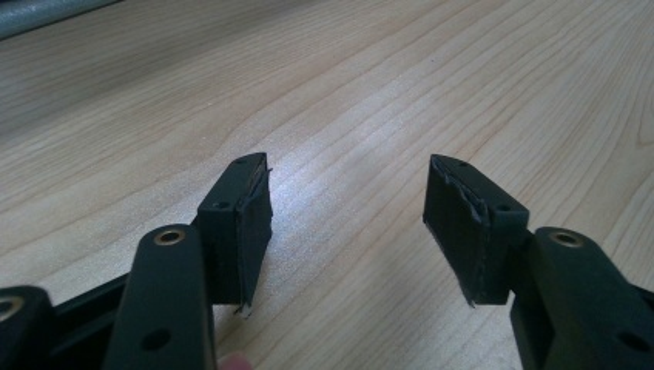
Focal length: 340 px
(1) the depth at pixel column 452, row 96? A rough figure will do.
Solution: 17 cm
(2) What's the depth of pixel column 293, row 96 in this frame? A rough figure will do.
Solution: 15 cm
(3) Could you estimate how far pixel column 497, row 275 is from the camera? A rough figure will do.
Solution: 8 cm
(4) Work out how far pixel column 239, row 281 is from the camera's viewpoint. A rough figure will do.
Solution: 8 cm
(5) Which of pixel column 164, row 23 and pixel column 147, row 250 is at the greater distance from the camera?
Solution: pixel column 164, row 23
(6) the depth at pixel column 429, row 296? A rough figure will do.
Solution: 12 cm
(7) How distant is pixel column 239, row 281 from pixel column 452, row 96? A rough figure will do.
Solution: 14 cm
